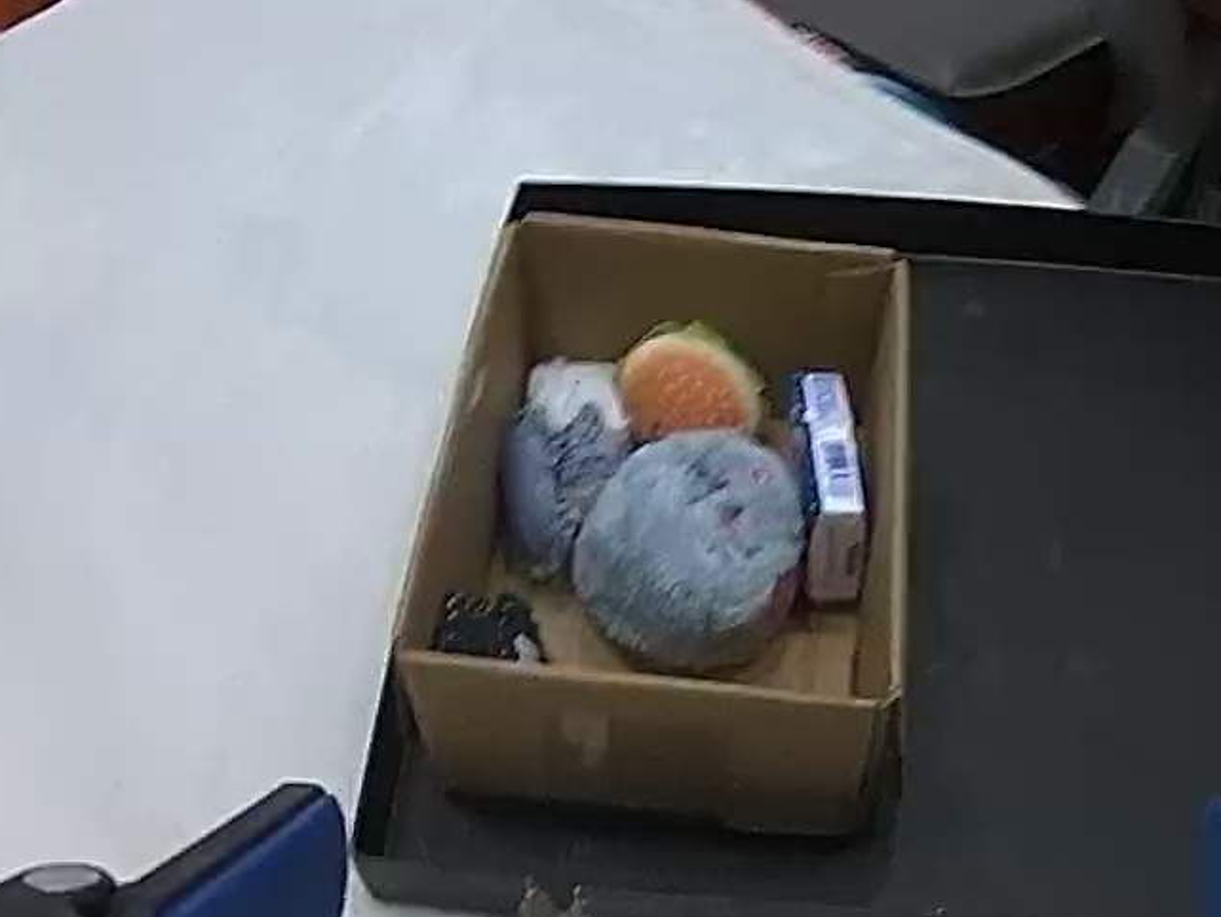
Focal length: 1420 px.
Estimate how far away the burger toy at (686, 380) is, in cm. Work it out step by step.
True size ≈ 5.5 cm
Endpoints: (619, 385), (759, 375)
Apparent size = √((759 − 619)² + (385 − 375)²) = 140 px
Distance from the camera = focal length × true size / apparent size = 1420 × 5.5 / 140 = 55.8 cm
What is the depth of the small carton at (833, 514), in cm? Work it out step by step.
True size ≈ 8.9 cm
Endpoints: (824, 372), (839, 608)
Apparent size = √((839 − 824)² + (608 − 372)²) = 236 px
Distance from the camera = focal length × true size / apparent size = 1420 × 8.9 / 236 = 53.6 cm
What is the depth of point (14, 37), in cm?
79.1
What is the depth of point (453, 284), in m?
0.653
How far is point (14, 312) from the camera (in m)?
0.633
